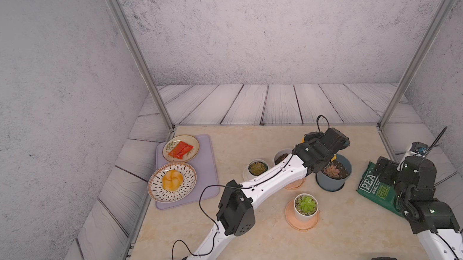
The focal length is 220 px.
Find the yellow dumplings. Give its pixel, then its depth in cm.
(173, 180), 97.4 cm
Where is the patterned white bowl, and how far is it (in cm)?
(172, 182), 96.4 cm
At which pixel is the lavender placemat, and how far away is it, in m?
(206, 187), 0.556 m
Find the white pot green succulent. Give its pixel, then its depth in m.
(305, 205), 0.815 m
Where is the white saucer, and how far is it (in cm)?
(246, 177), 101.6 cm
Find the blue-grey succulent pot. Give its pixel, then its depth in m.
(333, 177), 0.913 m
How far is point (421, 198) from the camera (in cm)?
51.9
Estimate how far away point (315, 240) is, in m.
0.84
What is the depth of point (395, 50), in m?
0.95
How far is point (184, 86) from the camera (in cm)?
108.5
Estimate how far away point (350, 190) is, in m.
0.96
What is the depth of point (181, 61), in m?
0.99
